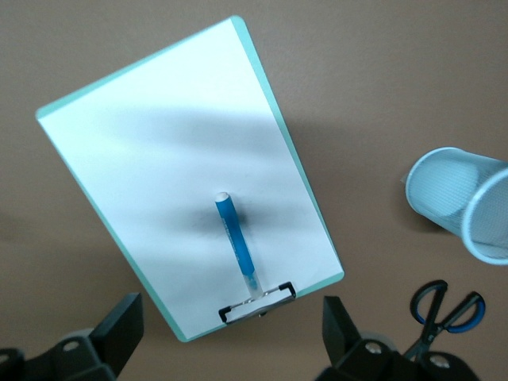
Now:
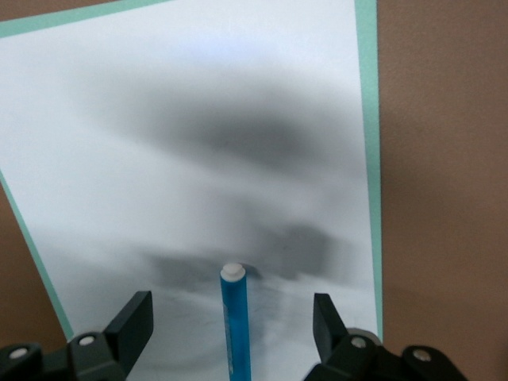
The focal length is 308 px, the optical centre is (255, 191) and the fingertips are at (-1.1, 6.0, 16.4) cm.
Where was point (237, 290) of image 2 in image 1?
[227, 205]
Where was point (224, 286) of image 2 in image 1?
[218, 206]
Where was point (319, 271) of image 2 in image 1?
[270, 183]
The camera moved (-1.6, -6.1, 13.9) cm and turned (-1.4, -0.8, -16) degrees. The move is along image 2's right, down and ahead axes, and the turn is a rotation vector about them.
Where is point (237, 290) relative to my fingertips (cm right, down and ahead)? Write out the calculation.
Match in image 1: (227, 205)
Lens distortion: small
With the camera's turn undone = (227, 205) rotated by (1.4, 0.8, 16) degrees = (230, 190)
Shift in y = 190 − 290 = -100 px
Pixels from centre = 190 − 191 = -1 px
Depth = (focal length × move down − pixels from centre × move ahead) ÷ shift = (308 × (-6.1) − (-1) × 13.9) ÷ (-100) = (-1878.8 − (-13.9)) ÷ (-100) = -1864.9 ÷ (-100) = 18.6 cm
Right of the camera = (x − centre x) × depth ÷ focal length = (237 − 255) × 18.6 ÷ 308 = -1.1 cm
Down from the camera = (y − centre y) × depth ÷ focal length = (290 − 191) × 18.6 ÷ 308 = 6.0 cm
Offset = (right, down, depth) − fingertips = (-1.1, 6.0, 18.6) − (-1.1, 6.0, 16.4) = (0.0, 0.0, 2.2) cm
Is that point where the fingertips would close? no
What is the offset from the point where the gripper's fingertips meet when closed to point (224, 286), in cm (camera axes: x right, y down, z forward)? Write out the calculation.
Match in image 1: (218, 206)
Lens distortion: small
With the camera's turn undone = (218, 206) rotated by (1.4, 0.8, 16) degrees = (221, 188)
Shift in y = 188 − 286 = -98 px
Pixels from centre = 188 − 191 = -3 px
Depth = (focal length × move down − pixels from centre × move ahead) ÷ shift = (308 × (-6.1) − (-3) × 13.9) ÷ (-98) = (-1878.8 − (-41.7)) ÷ (-98) = -1837.1 ÷ (-98) = 18.7 cm
Right of the camera = (x − centre x) × depth ÷ focal length = (224 − 255) × 18.7 ÷ 308 = -1.9 cm
Down from the camera = (y − centre y) × depth ÷ focal length = (286 − 191) × 18.7 ÷ 308 = 5.8 cm
Offset = (right, down, depth) − fingertips = (-1.9, 5.8, 18.7) − (-1.1, 6.0, 16.4) = (-0.8, -0.2, 2.3) cm
Is that point where the fingertips would close? no
